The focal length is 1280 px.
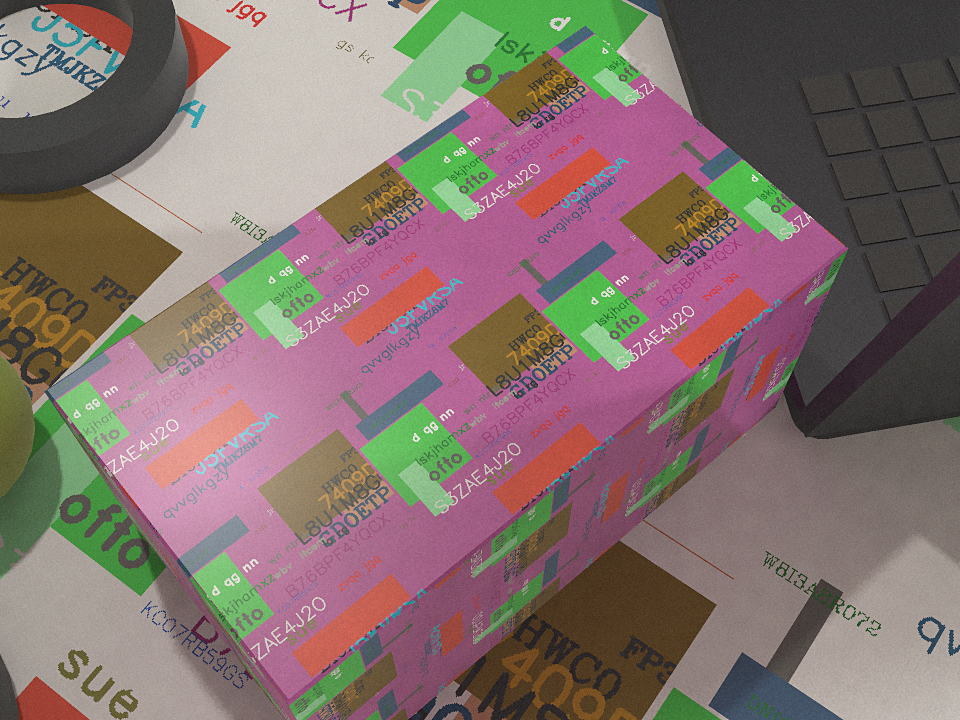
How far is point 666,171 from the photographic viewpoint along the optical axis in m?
0.35

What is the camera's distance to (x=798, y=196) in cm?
44.7

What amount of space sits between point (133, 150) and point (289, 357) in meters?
0.18

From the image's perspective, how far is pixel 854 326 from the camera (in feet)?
1.39

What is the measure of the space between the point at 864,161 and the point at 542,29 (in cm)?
13.4

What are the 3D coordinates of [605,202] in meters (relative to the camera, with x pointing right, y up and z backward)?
(0.034, 0.042, -0.343)

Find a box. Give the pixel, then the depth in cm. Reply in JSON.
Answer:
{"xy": [455, 382], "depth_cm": 31.8}

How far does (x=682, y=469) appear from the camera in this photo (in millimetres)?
390

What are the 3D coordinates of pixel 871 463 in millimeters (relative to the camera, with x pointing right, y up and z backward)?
(126, -33, -413)

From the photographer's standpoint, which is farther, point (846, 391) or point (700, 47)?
point (700, 47)

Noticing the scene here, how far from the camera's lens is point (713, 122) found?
1.517 feet

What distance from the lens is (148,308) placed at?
441mm

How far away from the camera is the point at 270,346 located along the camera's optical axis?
0.32 meters

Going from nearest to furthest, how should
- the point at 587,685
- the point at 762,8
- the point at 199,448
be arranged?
the point at 199,448, the point at 587,685, the point at 762,8

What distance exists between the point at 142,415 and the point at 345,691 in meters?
0.08

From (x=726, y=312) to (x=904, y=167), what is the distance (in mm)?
161

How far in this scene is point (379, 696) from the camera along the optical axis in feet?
1.09

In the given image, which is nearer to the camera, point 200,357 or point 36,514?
point 200,357
